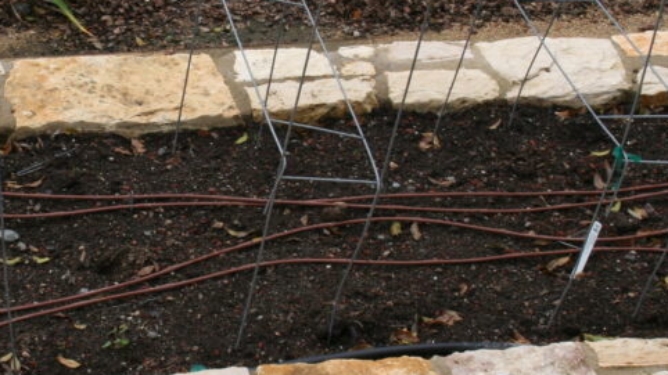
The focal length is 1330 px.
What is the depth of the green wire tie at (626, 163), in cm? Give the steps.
Edges: (638, 154), (612, 186)
Actual span ≈ 10.3 cm
Span in pixels = sqrt((638 - 612)^2 + (186 - 154)^2) = 41 px
Distance = focal length * actual span / span in pixels = 1330 * 10.3 / 41 = 334.1 cm
